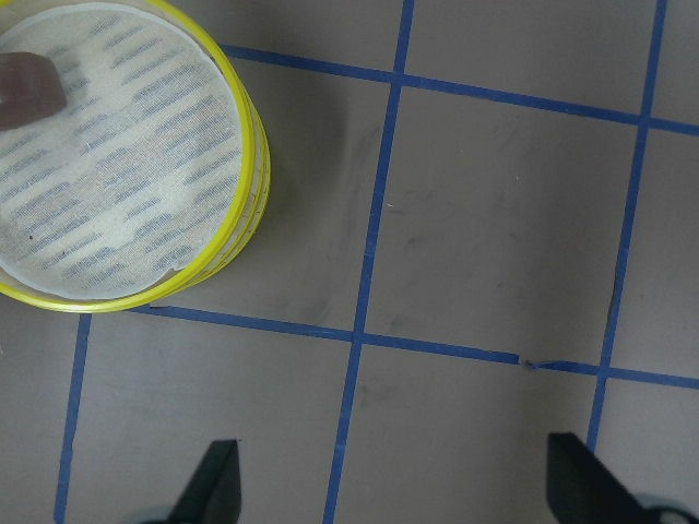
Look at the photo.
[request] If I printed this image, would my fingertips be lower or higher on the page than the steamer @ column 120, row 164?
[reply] lower
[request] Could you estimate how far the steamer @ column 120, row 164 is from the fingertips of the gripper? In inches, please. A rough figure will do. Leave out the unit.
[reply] 12
